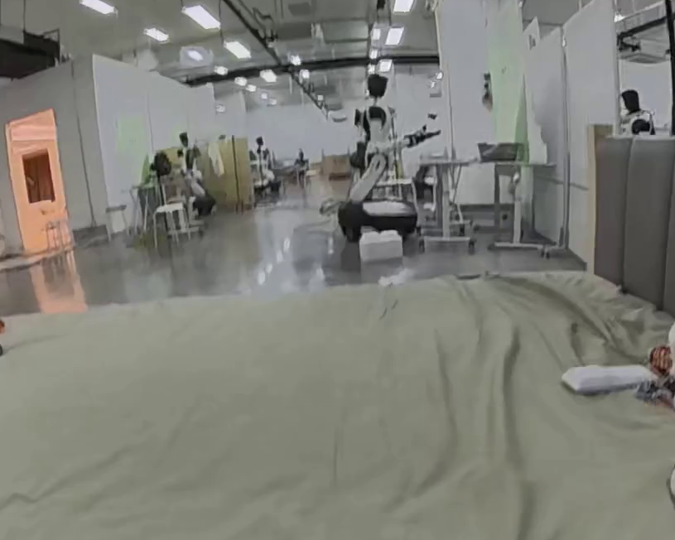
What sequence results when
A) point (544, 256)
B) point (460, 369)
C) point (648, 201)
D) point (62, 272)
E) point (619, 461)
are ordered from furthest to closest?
1. point (62, 272)
2. point (544, 256)
3. point (648, 201)
4. point (460, 369)
5. point (619, 461)

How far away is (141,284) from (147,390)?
327.8 centimetres

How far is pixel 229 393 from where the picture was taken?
0.63m

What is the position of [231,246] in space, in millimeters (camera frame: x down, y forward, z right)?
(-256, 4718, -1069)

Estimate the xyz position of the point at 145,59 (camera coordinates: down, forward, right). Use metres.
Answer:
(-3.373, 6.563, -2.900)

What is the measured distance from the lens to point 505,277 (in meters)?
1.07

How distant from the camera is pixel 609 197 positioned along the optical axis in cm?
98.4

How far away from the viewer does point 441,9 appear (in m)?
5.41

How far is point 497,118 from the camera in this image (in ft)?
13.57

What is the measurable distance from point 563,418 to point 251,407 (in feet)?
1.30

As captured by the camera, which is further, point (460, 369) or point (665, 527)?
point (460, 369)

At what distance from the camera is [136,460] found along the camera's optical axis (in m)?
0.48

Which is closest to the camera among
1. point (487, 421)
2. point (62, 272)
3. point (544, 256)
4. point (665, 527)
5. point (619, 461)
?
point (665, 527)

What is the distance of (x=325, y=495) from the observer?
0.41 meters

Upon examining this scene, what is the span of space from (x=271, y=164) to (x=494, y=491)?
6.60 m

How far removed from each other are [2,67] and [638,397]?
26.577 feet

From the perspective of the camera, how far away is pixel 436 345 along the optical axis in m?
0.74

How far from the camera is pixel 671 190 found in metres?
0.75

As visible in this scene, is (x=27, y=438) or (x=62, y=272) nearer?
(x=27, y=438)

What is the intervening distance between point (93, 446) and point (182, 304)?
0.62m

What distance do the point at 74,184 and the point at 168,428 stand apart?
6.93 meters

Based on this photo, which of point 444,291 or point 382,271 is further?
point 382,271

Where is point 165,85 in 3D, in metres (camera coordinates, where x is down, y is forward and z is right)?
(-2.913, 6.679, -2.583)
